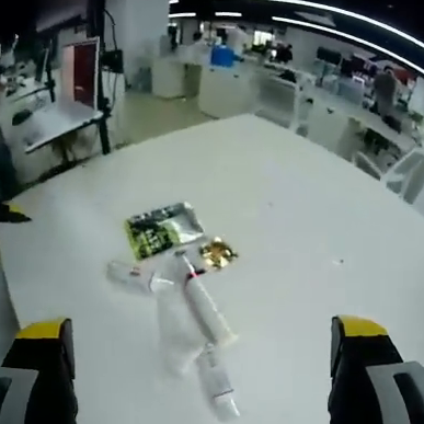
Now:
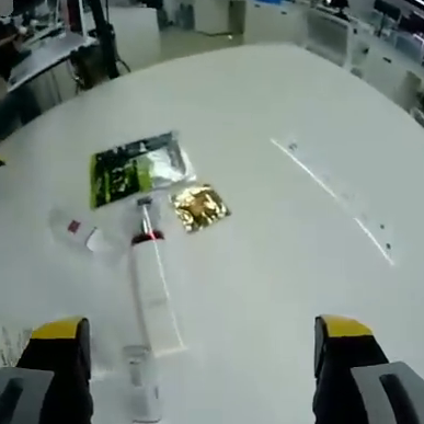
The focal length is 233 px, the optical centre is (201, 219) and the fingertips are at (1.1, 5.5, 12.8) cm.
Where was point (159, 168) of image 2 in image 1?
[183, 229]
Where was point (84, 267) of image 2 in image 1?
[147, 302]
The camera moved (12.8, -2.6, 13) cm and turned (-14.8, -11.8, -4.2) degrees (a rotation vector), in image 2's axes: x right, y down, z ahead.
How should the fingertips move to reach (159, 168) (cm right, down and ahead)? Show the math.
Same point in image 1: (183, 229)
Lens distortion: small
Without the rotation = (183, 229) rotated by (14.8, 11.8, 4.2) degrees = (233, 168)
Disparity in x = 233 - 159 = 74 px
Pixels from centre = 233 - 201 = 32 px
Depth = (focal length * move right - pixels from centre * move ahead) / disparity = (233 * 12.8 - 32 * 13) / 74 = (2982.4 - 416) / 74 = 2566.4 / 74 = 34.7 cm
Right of the camera ≈ -6.4 cm
Down from the camera ≈ -7.8 cm
From the fingertips = (right, down, depth) - fingertips = (-6.4, -7.8, 34.7) - (1.1, 5.5, 12.8) = (-7.5, -13.3, 21.9) cm
Between the fingers? no
